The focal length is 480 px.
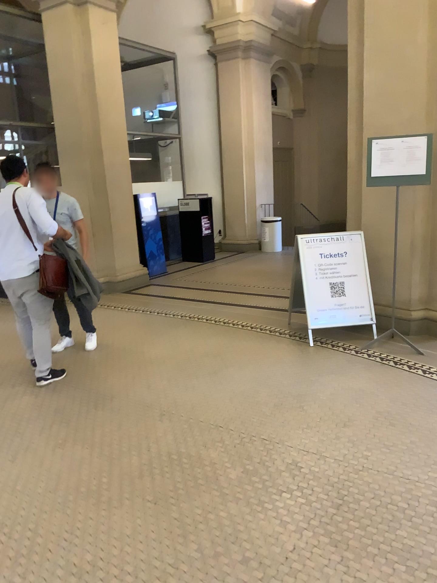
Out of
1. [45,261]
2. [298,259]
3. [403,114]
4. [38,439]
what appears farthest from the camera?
[298,259]

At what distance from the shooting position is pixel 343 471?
256 cm

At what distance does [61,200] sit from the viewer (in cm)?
394

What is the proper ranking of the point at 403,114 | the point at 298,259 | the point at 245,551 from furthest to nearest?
the point at 298,259 > the point at 403,114 > the point at 245,551

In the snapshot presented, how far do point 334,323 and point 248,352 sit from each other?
33.8 inches

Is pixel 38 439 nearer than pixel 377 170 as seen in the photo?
Yes

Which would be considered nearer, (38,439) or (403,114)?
(38,439)

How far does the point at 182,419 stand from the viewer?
10.6 ft

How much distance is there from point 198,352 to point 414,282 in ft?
6.81

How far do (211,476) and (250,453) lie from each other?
0.97 feet

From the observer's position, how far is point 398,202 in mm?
4547

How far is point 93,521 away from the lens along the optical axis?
2285 millimetres

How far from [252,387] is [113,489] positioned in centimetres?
143

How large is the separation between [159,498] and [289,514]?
2.13 ft

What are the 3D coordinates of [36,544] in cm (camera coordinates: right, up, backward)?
(-82, -113, -216)

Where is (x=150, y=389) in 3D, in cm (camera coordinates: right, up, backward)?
(-53, -76, -371)

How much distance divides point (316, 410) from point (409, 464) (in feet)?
2.52

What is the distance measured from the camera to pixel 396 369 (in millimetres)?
3859

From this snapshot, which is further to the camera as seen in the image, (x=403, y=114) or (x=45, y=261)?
(x=403, y=114)

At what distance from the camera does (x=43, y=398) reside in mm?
3666

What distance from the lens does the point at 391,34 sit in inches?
166

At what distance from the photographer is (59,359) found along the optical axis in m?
4.41

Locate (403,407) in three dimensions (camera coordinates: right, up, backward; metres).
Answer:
(1.21, -0.78, -3.20)
